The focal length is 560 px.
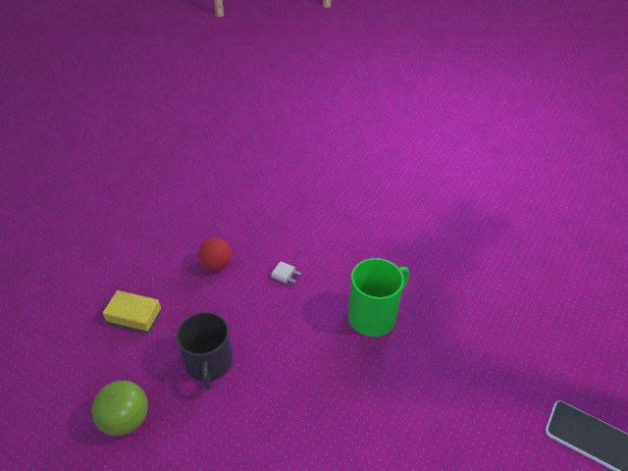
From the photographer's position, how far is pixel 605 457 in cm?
86.8

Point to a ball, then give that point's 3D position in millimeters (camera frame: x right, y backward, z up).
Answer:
(215,254), at (-191, -1087, -37)

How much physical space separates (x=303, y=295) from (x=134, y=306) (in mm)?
315

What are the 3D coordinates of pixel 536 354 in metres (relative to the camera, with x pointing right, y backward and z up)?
(0.399, -1.004, -0.214)

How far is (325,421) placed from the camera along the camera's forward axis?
35.95 inches

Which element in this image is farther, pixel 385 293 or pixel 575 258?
pixel 575 258

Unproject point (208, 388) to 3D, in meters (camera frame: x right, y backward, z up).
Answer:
(-0.171, -0.907, -0.247)

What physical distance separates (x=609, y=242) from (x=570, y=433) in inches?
18.97

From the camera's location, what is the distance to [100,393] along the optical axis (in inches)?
34.09

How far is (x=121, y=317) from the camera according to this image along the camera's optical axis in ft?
3.322

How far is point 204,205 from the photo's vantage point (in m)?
1.267

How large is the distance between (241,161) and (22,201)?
0.507 m

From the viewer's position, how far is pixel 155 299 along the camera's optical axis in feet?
3.411

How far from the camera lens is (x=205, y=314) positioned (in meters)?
0.961

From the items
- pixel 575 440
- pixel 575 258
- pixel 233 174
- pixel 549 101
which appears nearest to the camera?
pixel 575 440

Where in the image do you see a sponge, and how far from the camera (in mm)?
(132, 311), 1021 mm

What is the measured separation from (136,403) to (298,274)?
15.55 inches

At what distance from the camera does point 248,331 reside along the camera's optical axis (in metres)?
1.033

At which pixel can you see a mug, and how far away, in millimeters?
(376, 284), 1056 millimeters

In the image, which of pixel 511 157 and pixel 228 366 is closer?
pixel 228 366
